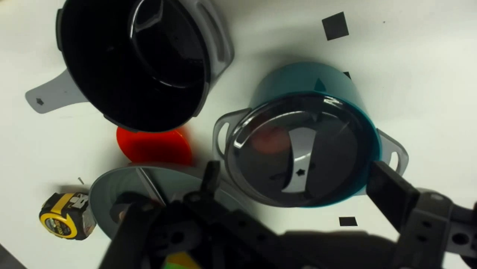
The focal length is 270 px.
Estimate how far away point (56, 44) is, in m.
0.298
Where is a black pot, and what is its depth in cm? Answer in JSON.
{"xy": [97, 75], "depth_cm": 22.6}
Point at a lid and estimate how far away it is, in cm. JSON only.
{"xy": [266, 175], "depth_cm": 22.6}
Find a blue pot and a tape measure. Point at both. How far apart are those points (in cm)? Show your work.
Blue pot: pixel (309, 80), depth ≈ 20.6 cm
Tape measure: pixel (67, 216), depth ≈ 39.2 cm
Offset in the image plane ≈ 33.8 cm
Depth offset = 39.2 - 20.6 = 18.6 cm
Total distance = √(offset in the image plane² + depth offset²) = √(33.8² + 18.6²) = 38.6 cm
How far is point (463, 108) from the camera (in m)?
0.255
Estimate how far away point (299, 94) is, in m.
0.183
